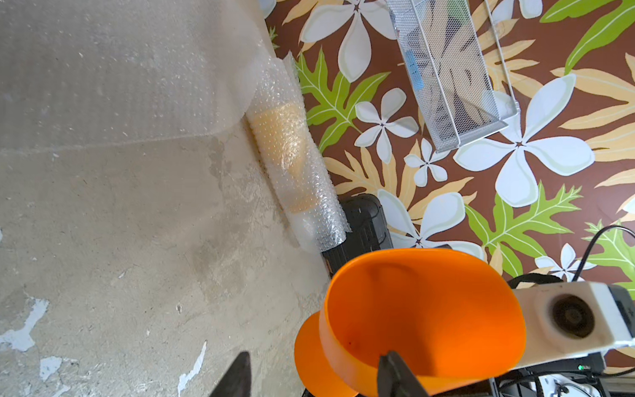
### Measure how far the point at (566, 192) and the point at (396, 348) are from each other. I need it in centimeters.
57.3 centimeters

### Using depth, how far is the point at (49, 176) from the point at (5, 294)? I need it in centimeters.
8.9 centimeters

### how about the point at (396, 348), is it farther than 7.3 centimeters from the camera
yes

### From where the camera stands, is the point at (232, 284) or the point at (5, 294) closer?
the point at (5, 294)

